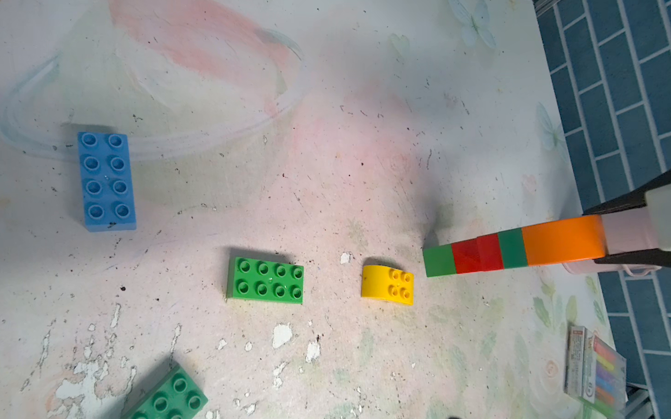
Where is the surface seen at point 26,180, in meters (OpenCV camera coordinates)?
(-0.213, -0.020, 0.189)

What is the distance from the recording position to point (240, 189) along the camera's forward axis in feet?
0.903

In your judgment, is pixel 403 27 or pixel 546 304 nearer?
pixel 403 27

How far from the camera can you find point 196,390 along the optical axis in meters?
0.200

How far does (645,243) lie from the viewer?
25.1 cm

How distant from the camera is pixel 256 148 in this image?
0.295 metres

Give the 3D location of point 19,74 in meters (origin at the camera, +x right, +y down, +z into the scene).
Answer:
(-0.226, -0.091, 0.203)

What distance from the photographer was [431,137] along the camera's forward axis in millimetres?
444

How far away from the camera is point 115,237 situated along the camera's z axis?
21.0cm

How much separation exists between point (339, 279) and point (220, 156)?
15.9 centimetres

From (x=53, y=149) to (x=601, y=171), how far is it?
856 mm

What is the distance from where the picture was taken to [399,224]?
376 millimetres

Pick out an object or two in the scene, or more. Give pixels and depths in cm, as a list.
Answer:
- marker pack (596,373): 51.4 cm

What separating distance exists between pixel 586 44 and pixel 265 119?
709 millimetres

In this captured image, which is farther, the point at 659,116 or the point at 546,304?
the point at 659,116

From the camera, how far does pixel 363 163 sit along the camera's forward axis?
36.7cm

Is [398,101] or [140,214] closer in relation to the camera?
[140,214]

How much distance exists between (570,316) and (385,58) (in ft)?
1.552
